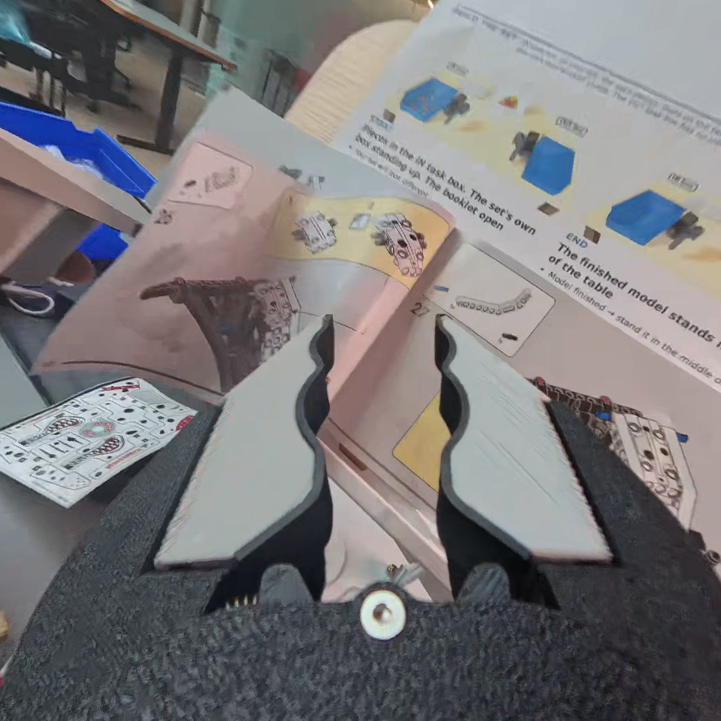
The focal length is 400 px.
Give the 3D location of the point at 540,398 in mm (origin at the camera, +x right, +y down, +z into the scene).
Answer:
(44, 9, 92)

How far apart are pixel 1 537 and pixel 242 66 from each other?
6.124m

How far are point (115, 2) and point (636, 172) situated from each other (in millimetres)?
3541

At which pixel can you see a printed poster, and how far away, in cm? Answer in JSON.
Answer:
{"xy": [631, 142], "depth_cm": 18.5}

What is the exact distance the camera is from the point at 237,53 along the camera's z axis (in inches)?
195.69

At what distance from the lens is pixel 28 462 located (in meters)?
0.288

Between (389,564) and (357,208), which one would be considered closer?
(357,208)

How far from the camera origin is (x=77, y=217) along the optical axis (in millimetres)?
190

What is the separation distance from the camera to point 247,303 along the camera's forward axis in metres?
0.211

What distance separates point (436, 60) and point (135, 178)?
48.5cm

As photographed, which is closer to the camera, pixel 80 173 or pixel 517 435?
pixel 517 435

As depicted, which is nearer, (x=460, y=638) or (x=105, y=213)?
(x=460, y=638)

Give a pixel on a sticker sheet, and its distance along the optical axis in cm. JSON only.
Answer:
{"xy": [77, 439], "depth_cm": 31.3}

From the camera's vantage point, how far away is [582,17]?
0.669ft

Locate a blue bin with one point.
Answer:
(57, 136)

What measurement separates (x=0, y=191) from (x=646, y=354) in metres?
0.268

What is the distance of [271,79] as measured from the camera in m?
4.794

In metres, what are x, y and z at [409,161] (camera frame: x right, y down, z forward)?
(0.028, -0.112, 0.221)

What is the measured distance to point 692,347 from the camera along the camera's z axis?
0.543ft

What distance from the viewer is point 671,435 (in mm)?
162
